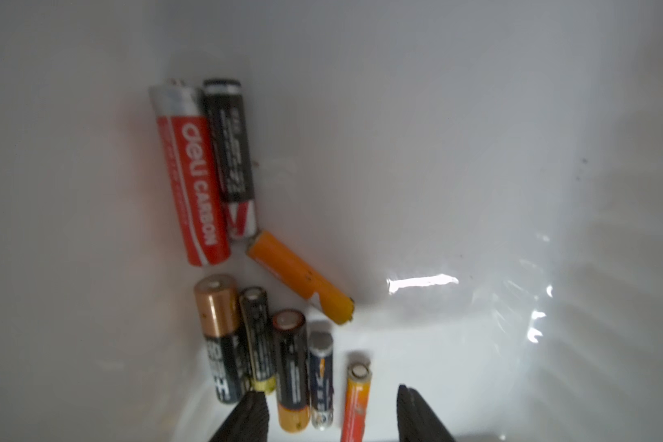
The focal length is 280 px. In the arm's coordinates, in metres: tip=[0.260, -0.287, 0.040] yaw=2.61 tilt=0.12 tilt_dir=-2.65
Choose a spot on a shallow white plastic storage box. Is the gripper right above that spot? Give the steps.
Shallow white plastic storage box: pixel (497, 120)
Where the gripper would land: (330, 363)
Offset right in the image ≈ 0.056 m
Offset up in the image ≈ 0.085 m
Image right, in the arm's axes = (cos(yaw), sin(yaw)) = (cos(2.61), sin(2.61)) = (-0.862, 0.507)
Image up, in the arm's axes = (-sin(yaw), cos(yaw)) = (-0.507, -0.862)
Move = offset right * image right + offset up * image up = 0.056 * (-0.862, 0.507) + 0.085 * (-0.507, -0.862) = (-0.091, -0.045) m
Goal = tip + move = (0.260, -0.287) + (-0.091, -0.045) = (0.169, -0.332) m
Distance to move = sqrt((-0.091)^2 + (-0.045)^2) = 0.102 m
Lined up (within 0.02 m)? 0.102 >= 0.02, so no
